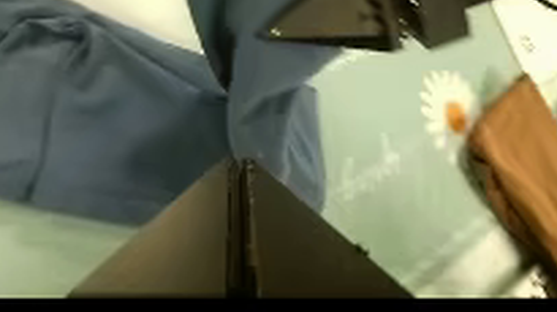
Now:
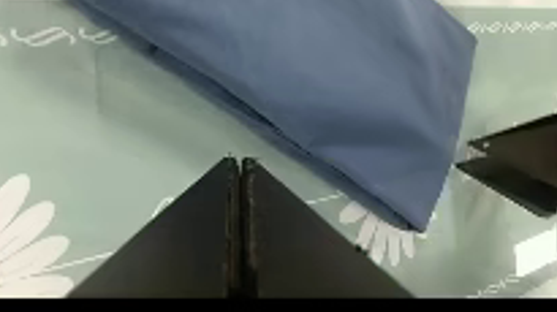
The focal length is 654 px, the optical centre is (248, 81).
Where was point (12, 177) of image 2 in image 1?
out of view
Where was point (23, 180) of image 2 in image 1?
out of view
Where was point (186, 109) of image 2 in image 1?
[70, 245]
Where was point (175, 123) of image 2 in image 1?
[63, 259]
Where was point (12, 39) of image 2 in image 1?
out of view
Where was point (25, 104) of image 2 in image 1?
out of view
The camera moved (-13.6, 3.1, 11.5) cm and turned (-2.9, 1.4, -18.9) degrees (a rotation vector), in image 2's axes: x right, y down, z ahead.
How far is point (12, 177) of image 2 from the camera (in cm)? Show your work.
Same point in image 1: out of view, so can't triangulate
Estimated depth ≈ 30.3 cm
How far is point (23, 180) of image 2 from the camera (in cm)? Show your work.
Same point in image 1: out of view, so can't triangulate
Estimated depth ≈ 30.6 cm
